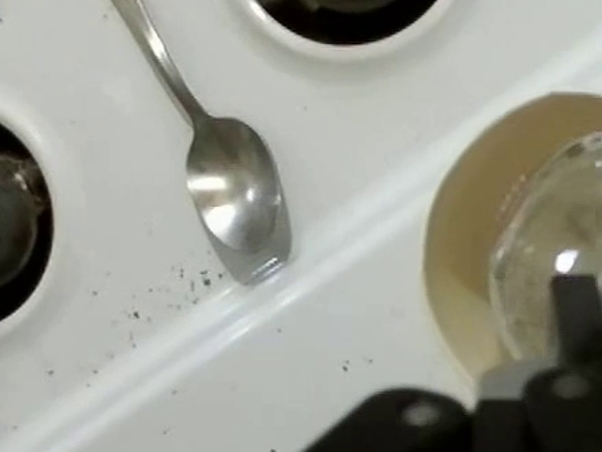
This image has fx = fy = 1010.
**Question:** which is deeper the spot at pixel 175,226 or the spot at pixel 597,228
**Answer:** spot at pixel 175,226

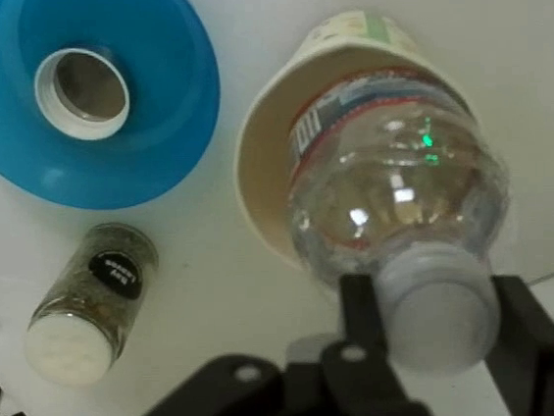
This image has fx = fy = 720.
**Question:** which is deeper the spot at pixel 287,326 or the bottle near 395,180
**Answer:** spot at pixel 287,326

